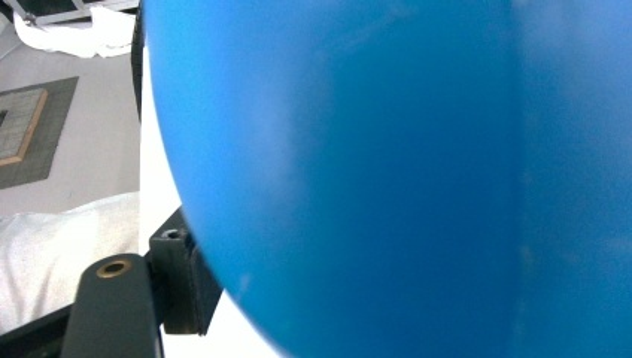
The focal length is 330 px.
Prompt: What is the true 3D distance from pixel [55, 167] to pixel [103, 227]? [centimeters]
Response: It comes to 98.1cm.

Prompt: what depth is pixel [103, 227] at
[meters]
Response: That's 0.347m.

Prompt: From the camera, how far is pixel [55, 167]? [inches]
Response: Close to 42.6in.

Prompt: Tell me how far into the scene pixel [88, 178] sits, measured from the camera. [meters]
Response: Looks like 1.045m.

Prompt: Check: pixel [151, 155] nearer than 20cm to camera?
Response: No.

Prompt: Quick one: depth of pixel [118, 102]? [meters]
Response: It's roughly 1.262m from the lens.

